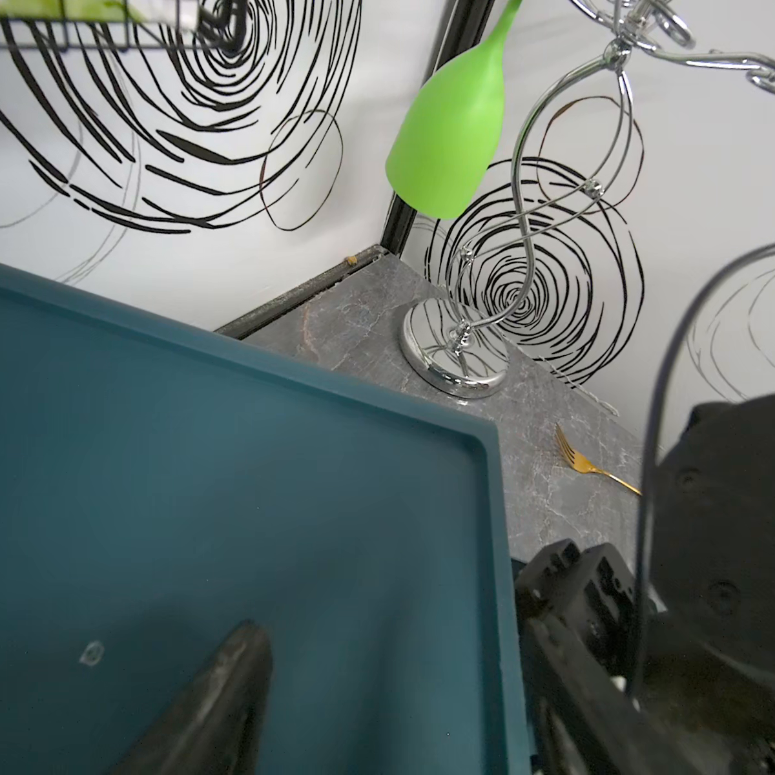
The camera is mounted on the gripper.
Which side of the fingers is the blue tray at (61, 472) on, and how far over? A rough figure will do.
Compared with the fingertips, the blue tray sits off to the side by 0.09 m left.
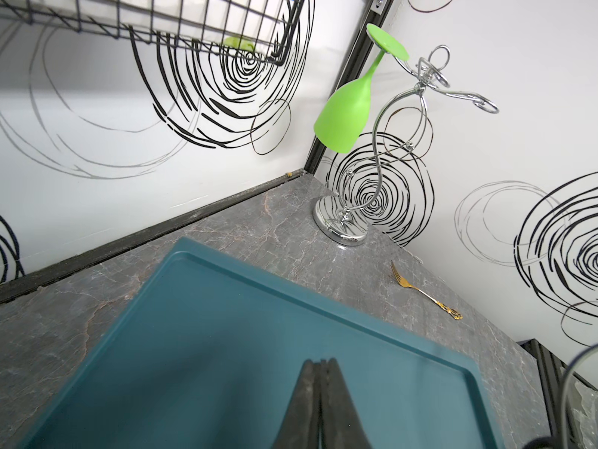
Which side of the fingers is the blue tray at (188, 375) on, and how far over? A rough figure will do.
Compared with the fingertips, the blue tray sits off to the side by 0.05 m left.
